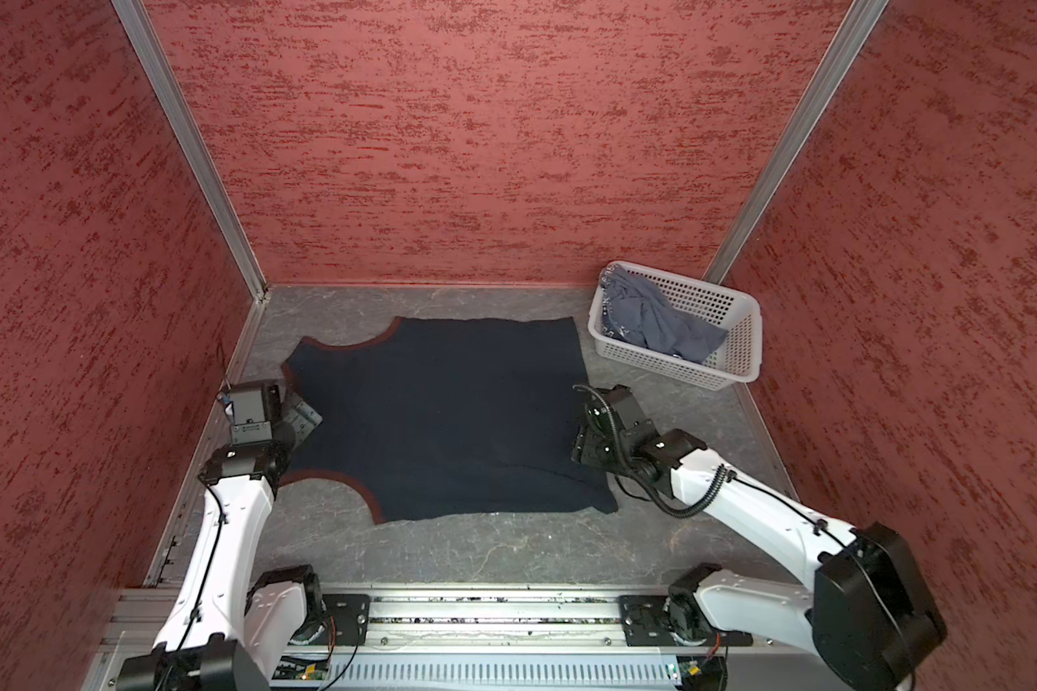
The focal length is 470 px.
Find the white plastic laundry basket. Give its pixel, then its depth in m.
(677, 326), 1.093 m
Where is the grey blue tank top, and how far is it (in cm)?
(633, 309), 103.7 cm
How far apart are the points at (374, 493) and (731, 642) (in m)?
0.63
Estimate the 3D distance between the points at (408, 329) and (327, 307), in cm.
22.6
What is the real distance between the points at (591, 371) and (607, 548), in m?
0.39
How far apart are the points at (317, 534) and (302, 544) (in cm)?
2.9
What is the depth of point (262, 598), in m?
0.61
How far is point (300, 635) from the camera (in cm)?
69.0
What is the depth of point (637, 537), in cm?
84.5
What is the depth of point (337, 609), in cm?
75.9
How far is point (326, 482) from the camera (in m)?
0.89
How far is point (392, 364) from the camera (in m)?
1.09
